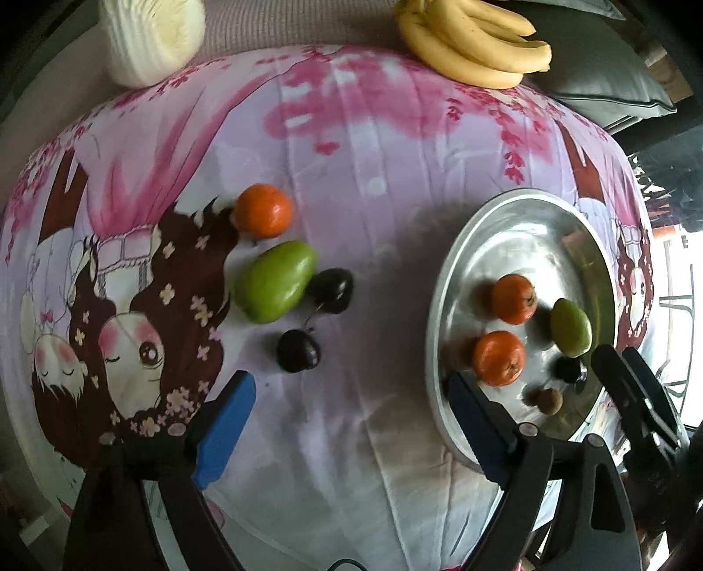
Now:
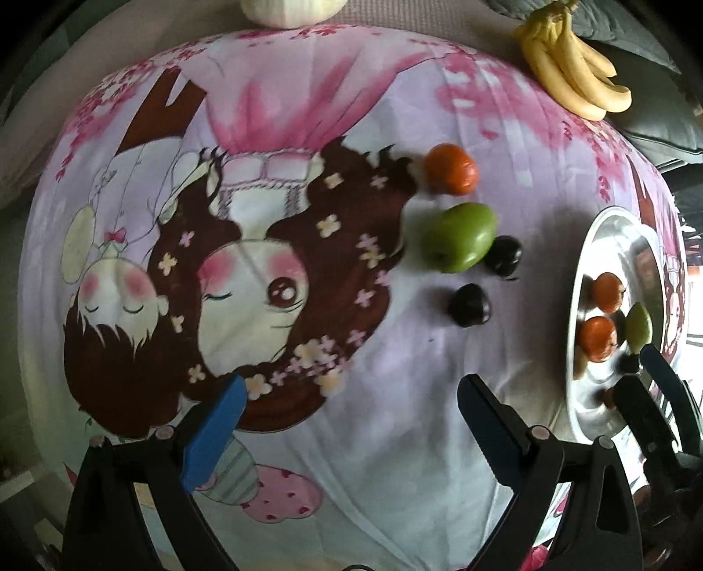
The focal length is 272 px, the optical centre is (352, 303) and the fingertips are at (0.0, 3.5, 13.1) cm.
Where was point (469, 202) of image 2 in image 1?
[284, 241]
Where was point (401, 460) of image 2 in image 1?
[274, 488]
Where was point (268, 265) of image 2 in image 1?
[136, 332]
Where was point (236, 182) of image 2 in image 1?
[106, 266]
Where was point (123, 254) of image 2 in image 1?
[54, 331]
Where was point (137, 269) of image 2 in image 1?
[63, 342]
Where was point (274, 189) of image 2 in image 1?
[130, 267]
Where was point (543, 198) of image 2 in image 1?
[403, 204]
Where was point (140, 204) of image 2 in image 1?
[56, 289]
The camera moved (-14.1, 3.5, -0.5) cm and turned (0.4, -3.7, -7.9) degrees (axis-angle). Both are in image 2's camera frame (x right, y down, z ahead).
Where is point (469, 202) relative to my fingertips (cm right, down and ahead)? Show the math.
Same point in image 1: (284, 241)
Lens distortion: too large to triangulate
Depth ≈ 18.3 cm
Right of the camera ≈ 9.0 cm
Down from the camera ≈ -7.7 cm
From the fingertips = (right, down, depth) − fingertips = (9.0, -7.7, 18.3) − (0.0, 3.5, 13.1) = (9.0, -11.2, 5.2) cm
Is that point where the fingertips would close? no
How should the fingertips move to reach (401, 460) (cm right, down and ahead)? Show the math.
Same point in image 1: (274, 488)
Lens distortion: too large to triangulate
Depth ≈ 17.0 cm
Right of the camera ≈ 3.5 cm
Down from the camera ≈ 11.3 cm
From the fingertips = (right, down, depth) − fingertips = (3.5, 11.3, 17.0) − (0.0, 3.5, 13.1) = (3.5, 7.8, 3.9) cm
Is that point where the fingertips would close? no
